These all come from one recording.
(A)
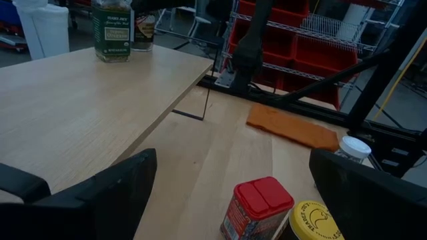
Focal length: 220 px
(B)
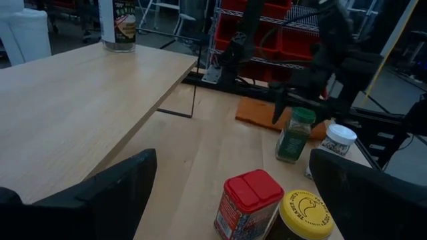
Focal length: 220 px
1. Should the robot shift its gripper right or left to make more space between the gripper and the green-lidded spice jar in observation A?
Right.
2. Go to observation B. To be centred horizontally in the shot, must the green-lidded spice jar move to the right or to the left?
Left.
